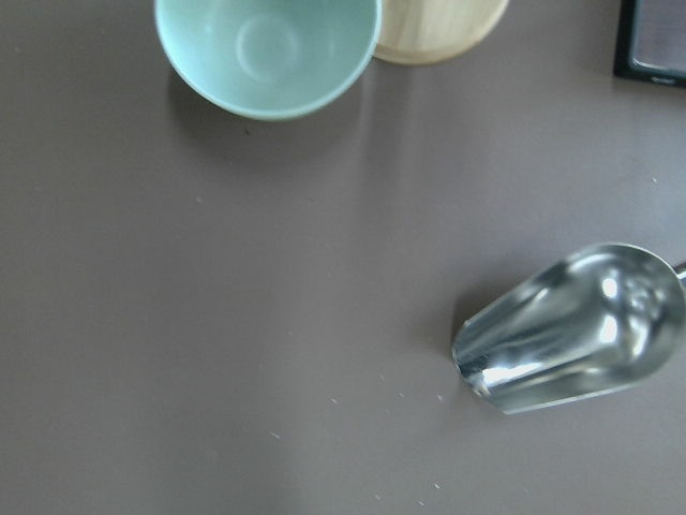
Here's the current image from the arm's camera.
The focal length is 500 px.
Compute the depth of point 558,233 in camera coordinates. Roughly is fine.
Roughly 0.36 meters.
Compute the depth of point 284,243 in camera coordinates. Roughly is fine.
Roughly 0.35 meters.
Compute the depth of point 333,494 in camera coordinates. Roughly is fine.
Roughly 0.35 meters.
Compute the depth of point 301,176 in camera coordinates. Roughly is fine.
Roughly 0.35 meters.
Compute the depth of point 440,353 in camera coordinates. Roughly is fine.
Roughly 0.36 meters.
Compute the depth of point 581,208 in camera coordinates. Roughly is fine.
Roughly 0.36 meters.
